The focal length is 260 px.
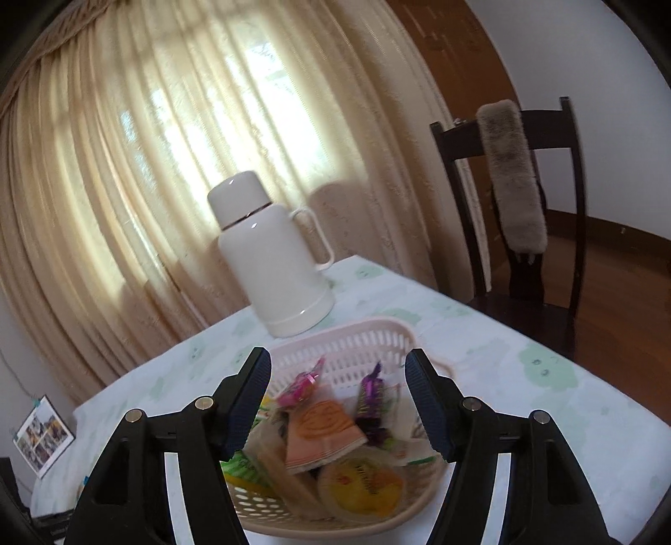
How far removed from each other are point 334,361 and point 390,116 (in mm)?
1073

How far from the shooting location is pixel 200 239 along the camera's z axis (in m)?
0.82

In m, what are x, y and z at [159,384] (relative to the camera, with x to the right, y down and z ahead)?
(-0.355, 0.203, 0.401)

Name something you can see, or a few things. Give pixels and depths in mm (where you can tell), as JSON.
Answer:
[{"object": "pink-tailed cake packet", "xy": [300, 388]}, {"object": "yellow jelly cup", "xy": [361, 489], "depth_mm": 99}, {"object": "white thermos jug", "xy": [273, 256], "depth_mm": 342}, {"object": "pale plastic basket", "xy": [361, 336], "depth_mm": 210}, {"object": "dark chair", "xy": [526, 281], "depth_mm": 577}, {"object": "orange packet", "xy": [321, 432], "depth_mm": 131}]

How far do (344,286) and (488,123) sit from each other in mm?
499

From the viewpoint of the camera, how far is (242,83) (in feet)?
2.17

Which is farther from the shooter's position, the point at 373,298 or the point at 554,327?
the point at 554,327

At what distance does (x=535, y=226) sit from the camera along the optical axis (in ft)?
1.49

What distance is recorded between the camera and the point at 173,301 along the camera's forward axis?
0.81m

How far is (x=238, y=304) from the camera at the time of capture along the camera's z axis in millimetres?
908

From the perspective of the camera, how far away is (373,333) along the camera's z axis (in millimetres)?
205

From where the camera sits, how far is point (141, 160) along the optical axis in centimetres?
63.4

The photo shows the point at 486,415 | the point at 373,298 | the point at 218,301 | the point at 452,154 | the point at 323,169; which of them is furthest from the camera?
the point at 323,169

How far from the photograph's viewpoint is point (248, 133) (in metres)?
0.75

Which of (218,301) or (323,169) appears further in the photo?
(323,169)

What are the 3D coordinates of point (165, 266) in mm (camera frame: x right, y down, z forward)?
(-637, -62, 807)

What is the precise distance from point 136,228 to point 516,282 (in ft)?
4.05

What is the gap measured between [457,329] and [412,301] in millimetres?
90
